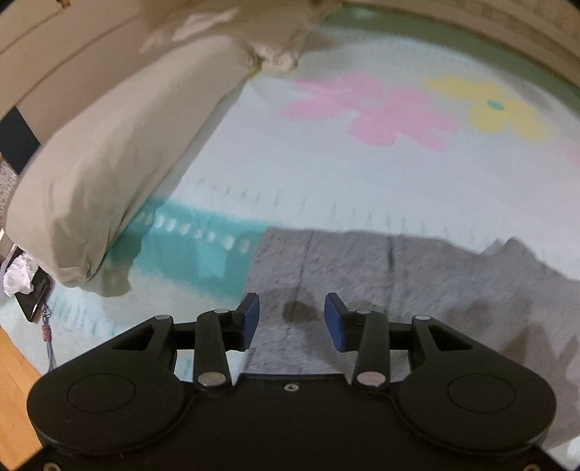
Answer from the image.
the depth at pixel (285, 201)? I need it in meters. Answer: Depth: 0.288m.
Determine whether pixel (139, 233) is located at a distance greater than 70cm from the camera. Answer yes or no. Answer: no
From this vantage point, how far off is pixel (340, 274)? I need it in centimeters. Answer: Somewhere near 22.5cm.
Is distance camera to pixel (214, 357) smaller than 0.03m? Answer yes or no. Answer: no
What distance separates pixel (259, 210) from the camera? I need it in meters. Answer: Somewhere near 0.284m.
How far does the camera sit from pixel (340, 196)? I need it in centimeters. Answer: Looks like 29.0cm.
